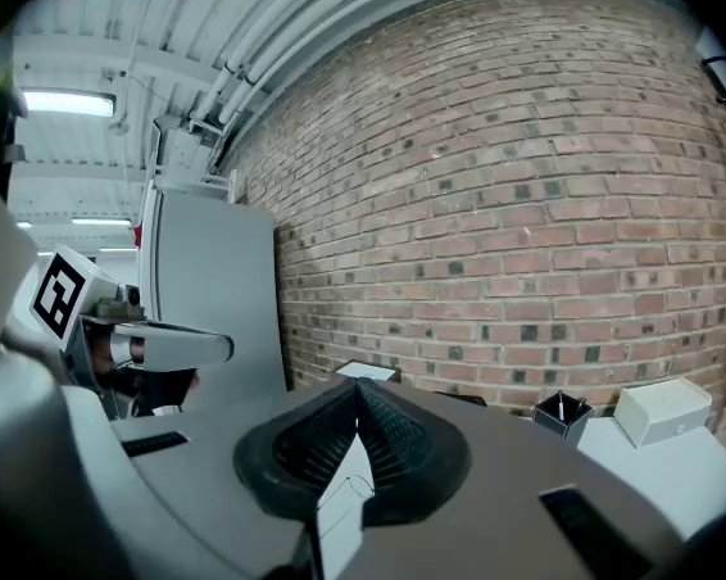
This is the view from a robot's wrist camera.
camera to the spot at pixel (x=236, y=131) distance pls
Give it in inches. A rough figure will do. 53
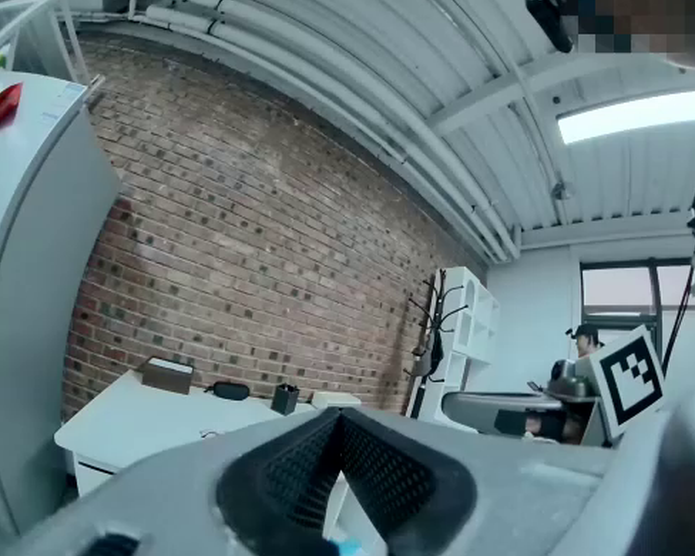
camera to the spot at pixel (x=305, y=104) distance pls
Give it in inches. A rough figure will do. 51
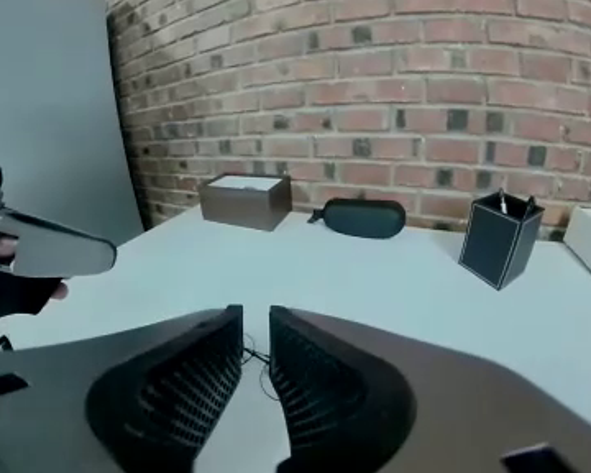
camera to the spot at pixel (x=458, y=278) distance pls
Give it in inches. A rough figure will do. 15
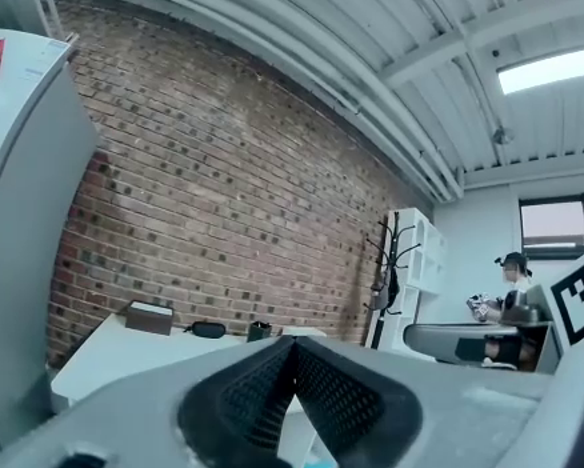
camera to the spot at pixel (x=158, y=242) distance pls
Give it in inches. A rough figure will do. 34
